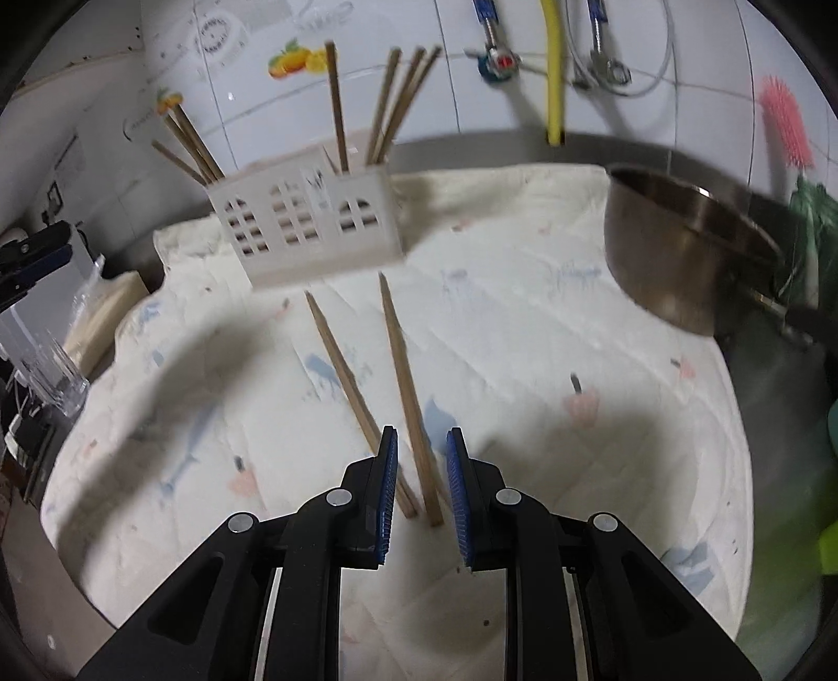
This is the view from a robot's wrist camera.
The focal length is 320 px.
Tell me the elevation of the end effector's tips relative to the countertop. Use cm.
The tips are 4.2 centimeters up.
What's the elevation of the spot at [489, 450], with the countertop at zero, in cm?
It's 0.0 centimeters up.
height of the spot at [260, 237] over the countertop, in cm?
It's 6.5 centimeters up.
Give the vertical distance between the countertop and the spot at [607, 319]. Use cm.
Its height is 0.0 centimeters.
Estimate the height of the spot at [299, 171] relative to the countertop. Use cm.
Its height is 12.0 centimeters.
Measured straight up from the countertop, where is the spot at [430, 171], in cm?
Its height is 6.5 centimeters.
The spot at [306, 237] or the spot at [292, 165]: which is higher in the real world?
It's the spot at [292, 165].
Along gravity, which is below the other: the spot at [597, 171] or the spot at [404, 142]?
It's the spot at [597, 171].
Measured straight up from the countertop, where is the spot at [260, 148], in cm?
Its height is 15.5 centimeters.
